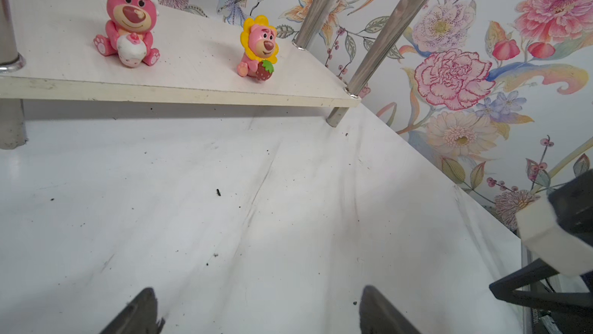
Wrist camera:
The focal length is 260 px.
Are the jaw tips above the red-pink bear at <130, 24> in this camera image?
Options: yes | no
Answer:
no
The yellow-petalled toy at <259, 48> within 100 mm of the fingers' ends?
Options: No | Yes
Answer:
No
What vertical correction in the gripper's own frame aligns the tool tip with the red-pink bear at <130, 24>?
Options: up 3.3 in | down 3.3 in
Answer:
up 3.3 in
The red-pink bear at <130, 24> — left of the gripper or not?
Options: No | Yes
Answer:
Yes
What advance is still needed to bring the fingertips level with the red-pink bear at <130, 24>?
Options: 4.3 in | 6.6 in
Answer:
6.6 in
